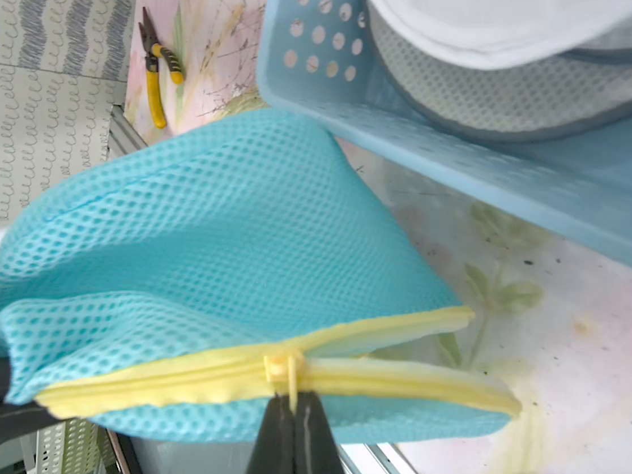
<question>Less than 800 mm between the lens and pixel 4,135? (yes/no)</question>
<answer>yes</answer>
<question>How far away from the viewer does pixel 466,177 sit (mm)? No need to be exact.</question>
<answer>127 mm</answer>
<question>How far back from the lens is pixel 67,203 (mm)? No need to be exact.</question>
<answer>114 mm</answer>
<question>Depth reading at pixel 359,395 (mm)? No need to be exact.</question>
<answer>103 mm</answer>
<question>Is pixel 95,171 more in the foreground than pixel 410,207? (yes/no)</question>
<answer>yes</answer>
